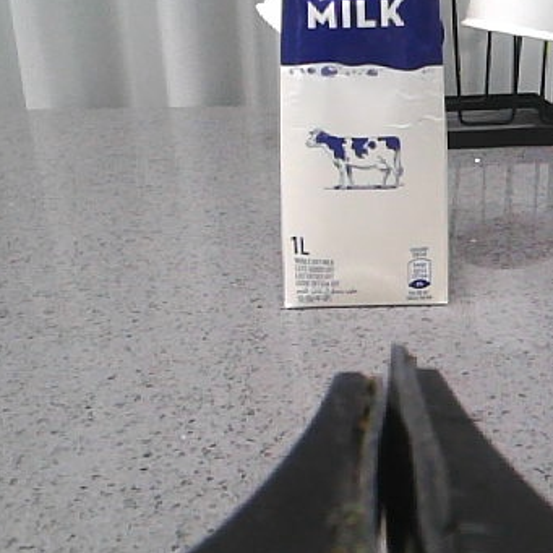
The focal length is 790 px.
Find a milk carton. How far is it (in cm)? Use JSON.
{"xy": [362, 33], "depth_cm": 30.4}
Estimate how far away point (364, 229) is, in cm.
34.1
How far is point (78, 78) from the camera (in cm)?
76.4
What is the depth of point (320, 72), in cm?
31.0
